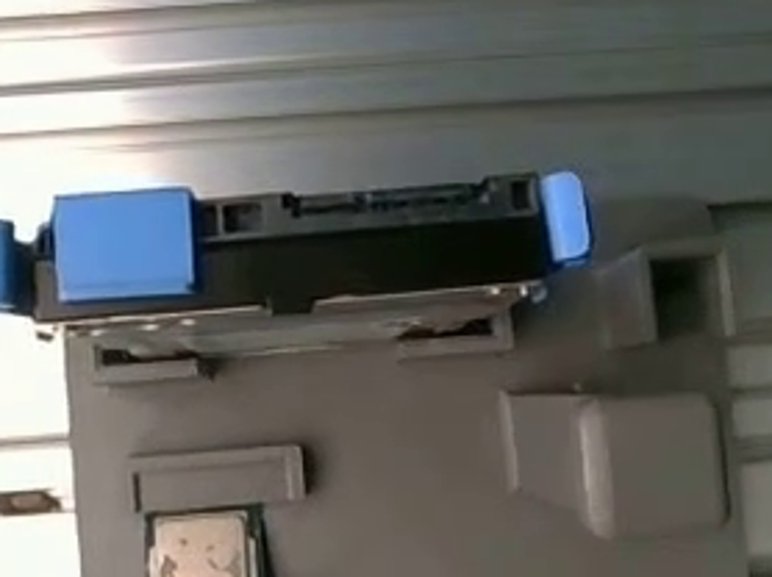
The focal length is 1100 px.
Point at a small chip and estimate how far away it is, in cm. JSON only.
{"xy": [201, 550], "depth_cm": 34.8}
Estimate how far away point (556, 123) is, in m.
0.373
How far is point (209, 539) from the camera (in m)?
0.349
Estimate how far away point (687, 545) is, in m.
0.361
